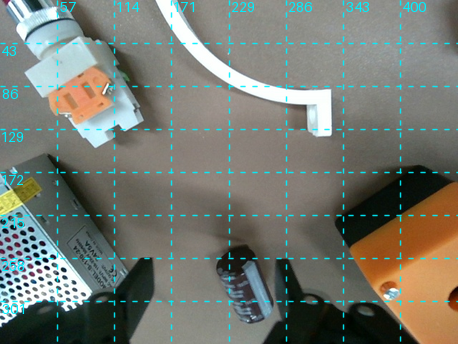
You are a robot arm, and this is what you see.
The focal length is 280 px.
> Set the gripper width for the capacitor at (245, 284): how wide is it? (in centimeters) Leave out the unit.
2.6
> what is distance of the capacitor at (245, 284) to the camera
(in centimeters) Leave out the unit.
17.9
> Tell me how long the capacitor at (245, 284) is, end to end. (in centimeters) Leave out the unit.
5.2
